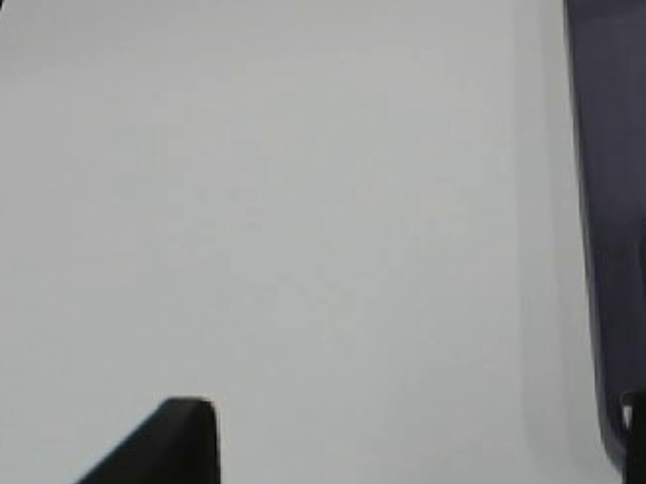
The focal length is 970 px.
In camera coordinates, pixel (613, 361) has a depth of 39.8cm.
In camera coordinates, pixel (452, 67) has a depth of 52.4cm.
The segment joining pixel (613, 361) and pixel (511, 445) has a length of 5.8cm.
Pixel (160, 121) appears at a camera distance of 52.6cm.
